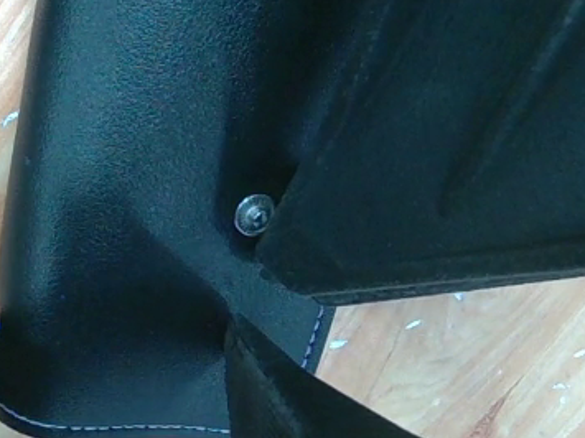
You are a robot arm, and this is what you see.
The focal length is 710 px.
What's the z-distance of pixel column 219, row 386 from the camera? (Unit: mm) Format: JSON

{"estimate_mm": 151}

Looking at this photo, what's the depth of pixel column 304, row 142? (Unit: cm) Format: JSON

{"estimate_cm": 14.4}

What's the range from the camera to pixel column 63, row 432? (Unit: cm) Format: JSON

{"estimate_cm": 14.0}

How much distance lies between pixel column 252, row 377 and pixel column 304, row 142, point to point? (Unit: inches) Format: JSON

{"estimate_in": 2.1}

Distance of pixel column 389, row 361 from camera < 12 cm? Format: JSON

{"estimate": false}

